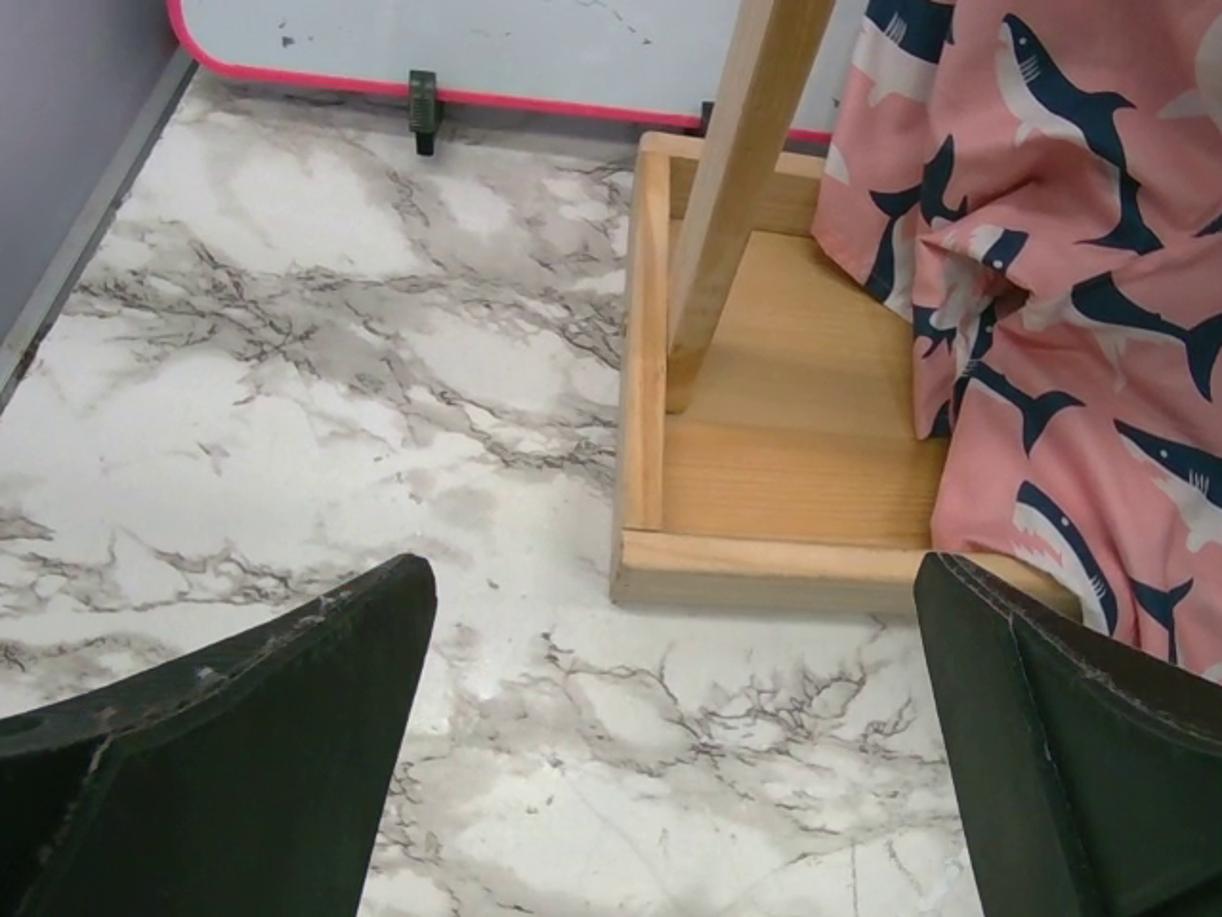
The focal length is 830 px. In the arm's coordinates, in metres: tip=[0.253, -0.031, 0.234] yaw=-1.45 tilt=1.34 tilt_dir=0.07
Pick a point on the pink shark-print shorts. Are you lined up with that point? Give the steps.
Pink shark-print shorts: at (1169, 205)
Going straight down, the gripper lands at: (591, 747)
Offset right in the image ≈ 0.235 m
Offset up in the image ≈ 0.219 m
Image right, in the arm's axes = (cos(yaw), sin(yaw)) = (cos(-1.45), sin(-1.45)) = (0.121, -0.993)
Image up, in the arm's axes = (-sin(yaw), cos(yaw)) = (0.993, 0.121)
Move = offset right × image right + offset up × image up = 0.235 × (0.121, -0.993) + 0.219 × (0.993, 0.121) = (0.246, -0.207) m
Target = tip + move = (0.253, -0.031) + (0.246, -0.207) = (0.499, -0.238) m
Length of the move = √(0.246² + (-0.207)²) = 0.322 m
Lined up (within 0.02 m)? 0.322 ≥ 0.02, so no
